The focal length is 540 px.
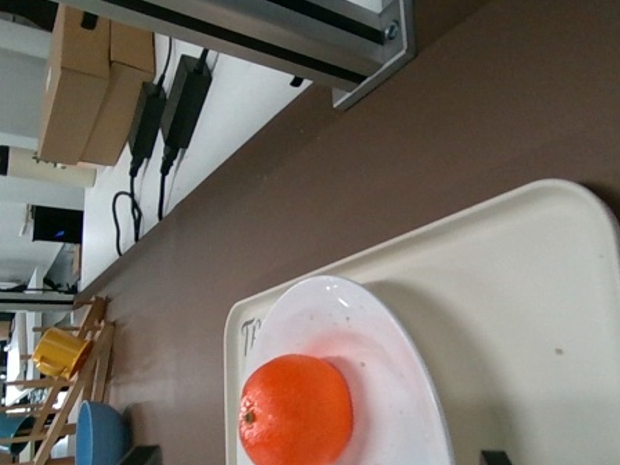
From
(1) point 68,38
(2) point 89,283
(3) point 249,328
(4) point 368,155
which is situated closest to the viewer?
(4) point 368,155

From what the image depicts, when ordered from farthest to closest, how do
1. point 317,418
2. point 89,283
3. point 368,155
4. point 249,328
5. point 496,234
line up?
point 89,283 > point 249,328 > point 368,155 > point 317,418 > point 496,234

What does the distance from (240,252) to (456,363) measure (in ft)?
0.934

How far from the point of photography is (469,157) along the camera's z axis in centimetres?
27.2

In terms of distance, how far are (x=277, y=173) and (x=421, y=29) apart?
0.182 m

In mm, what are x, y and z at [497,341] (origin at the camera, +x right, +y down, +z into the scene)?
(87, 51, 240)

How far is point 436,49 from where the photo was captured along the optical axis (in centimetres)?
30.2

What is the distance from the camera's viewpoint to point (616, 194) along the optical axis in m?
0.201

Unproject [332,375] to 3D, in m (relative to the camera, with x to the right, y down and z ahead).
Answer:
(0.014, 0.085, 0.315)

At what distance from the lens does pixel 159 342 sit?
27.58 inches

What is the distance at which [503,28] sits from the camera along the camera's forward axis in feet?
0.858

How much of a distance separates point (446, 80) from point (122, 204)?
787 millimetres

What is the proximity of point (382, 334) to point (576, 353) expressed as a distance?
110 millimetres

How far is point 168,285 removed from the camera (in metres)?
0.686

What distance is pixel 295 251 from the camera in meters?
0.417

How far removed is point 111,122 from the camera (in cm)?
93.7

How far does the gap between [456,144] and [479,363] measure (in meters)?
0.114

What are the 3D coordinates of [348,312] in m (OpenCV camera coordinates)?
(0.023, 0.047, 0.312)

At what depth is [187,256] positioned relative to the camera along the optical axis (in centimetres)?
63.4

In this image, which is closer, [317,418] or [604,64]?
[604,64]

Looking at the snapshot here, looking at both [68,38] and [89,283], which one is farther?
[89,283]

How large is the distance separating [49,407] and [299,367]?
0.882m

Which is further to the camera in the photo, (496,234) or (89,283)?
(89,283)
